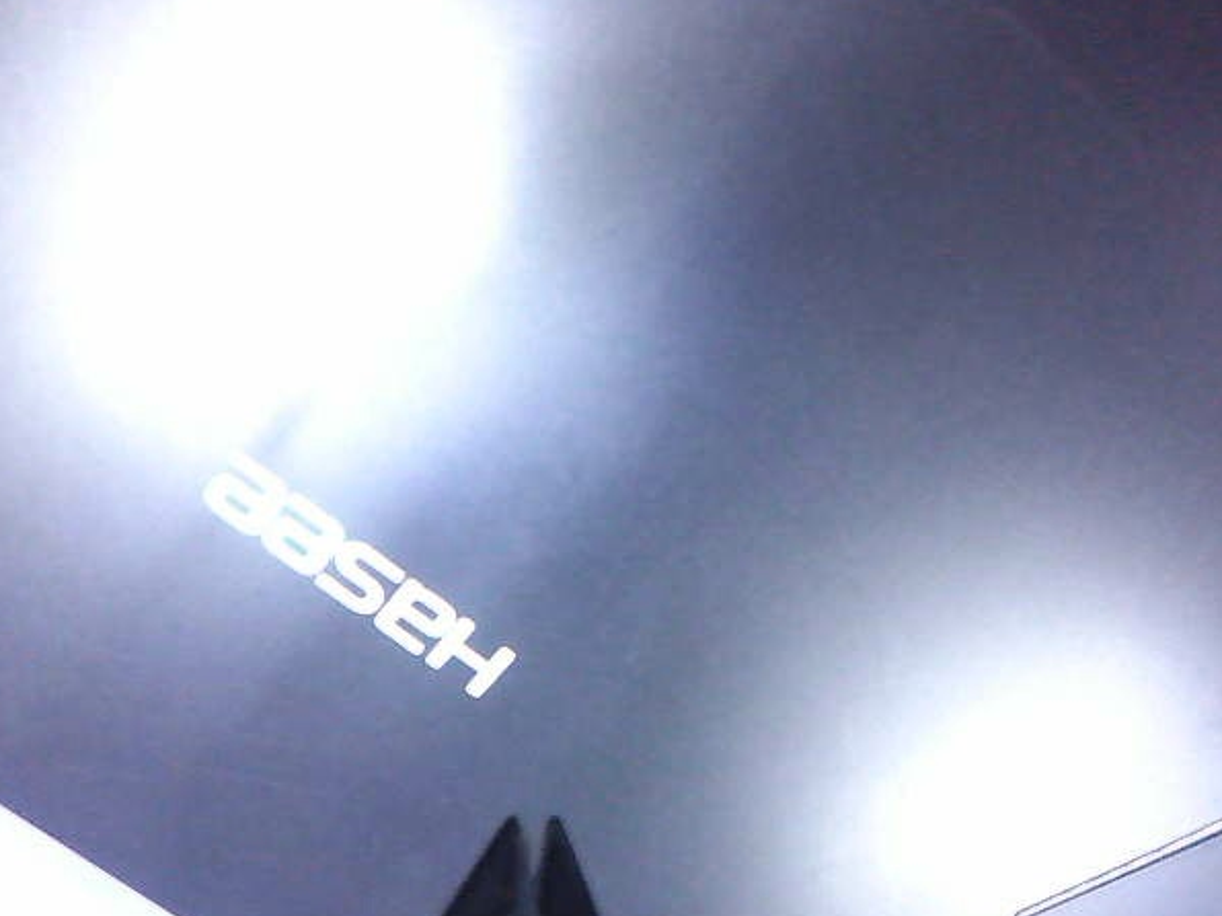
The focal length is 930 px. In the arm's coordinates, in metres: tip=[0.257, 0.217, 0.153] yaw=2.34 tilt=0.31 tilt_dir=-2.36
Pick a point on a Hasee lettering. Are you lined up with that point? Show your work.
Hasee lettering: pixel (360, 578)
Spot straight below the gripper: (562, 655)
Error right in the image ≈ -0.028 m
Error up in the image ≈ 0.011 m
Image right, in the arm's axes = (cos(yaw), sin(yaw)) = (cos(2.34), sin(2.34)) = (-0.696, 0.718)
Image up, in the arm's axes = (-sin(yaw), cos(yaw)) = (-0.718, -0.696)
Move = error right · image right + error up · image up = -0.028 · (-0.696, 0.718) + 0.011 · (-0.718, -0.696) = (0.012, -0.028) m
Goal = tip + move = (0.257, 0.217) + (0.012, -0.028) = (0.269, 0.189) m
Distance to move = √(0.012² + (-0.028)²) = 0.030 m
Lined up (within 0.02 m)? 0.030 ≥ 0.02, so no
